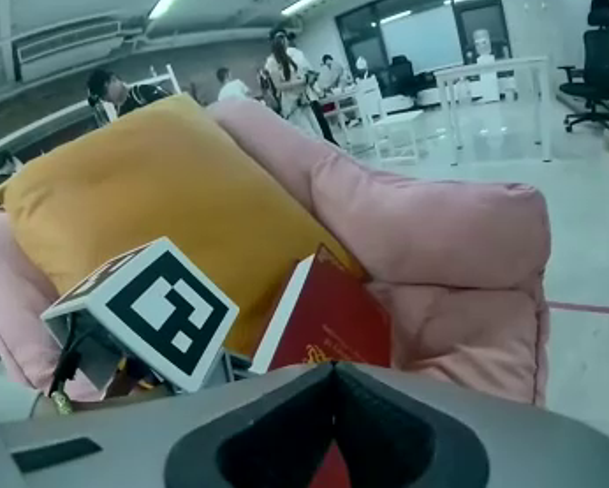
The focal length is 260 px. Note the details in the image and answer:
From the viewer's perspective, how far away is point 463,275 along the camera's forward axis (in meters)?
0.35

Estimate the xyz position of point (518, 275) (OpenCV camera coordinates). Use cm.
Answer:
(29.8, 4.6, 30.2)

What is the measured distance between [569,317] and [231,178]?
1.01 m

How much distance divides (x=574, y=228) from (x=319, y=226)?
4.109 feet

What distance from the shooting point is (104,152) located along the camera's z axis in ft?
1.05

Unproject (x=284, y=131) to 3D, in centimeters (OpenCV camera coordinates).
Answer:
(-4.4, -22.7, 51.5)

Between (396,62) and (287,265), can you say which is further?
(396,62)

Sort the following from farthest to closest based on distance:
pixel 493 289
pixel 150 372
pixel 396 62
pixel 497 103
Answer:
pixel 396 62 > pixel 497 103 > pixel 493 289 > pixel 150 372

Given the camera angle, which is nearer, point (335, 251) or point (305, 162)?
point (335, 251)

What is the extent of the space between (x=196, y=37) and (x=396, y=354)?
15.822ft

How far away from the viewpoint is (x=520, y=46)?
279.7cm

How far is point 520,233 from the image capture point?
290 millimetres

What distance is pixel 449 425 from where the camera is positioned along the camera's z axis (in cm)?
5.8

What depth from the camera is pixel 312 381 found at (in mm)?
91

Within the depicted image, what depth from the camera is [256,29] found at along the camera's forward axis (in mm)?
3965

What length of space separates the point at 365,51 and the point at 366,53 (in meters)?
0.05

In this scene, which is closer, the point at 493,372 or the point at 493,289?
the point at 493,372

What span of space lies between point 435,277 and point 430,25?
17.302 feet

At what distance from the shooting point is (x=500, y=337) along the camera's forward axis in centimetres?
28.3

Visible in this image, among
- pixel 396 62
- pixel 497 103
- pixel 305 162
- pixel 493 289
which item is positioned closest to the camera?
pixel 493 289

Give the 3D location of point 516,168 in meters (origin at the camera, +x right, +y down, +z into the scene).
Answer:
(1.464, -0.533, 1.469)

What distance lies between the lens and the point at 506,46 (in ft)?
9.89

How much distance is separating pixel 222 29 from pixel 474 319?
17.048 ft
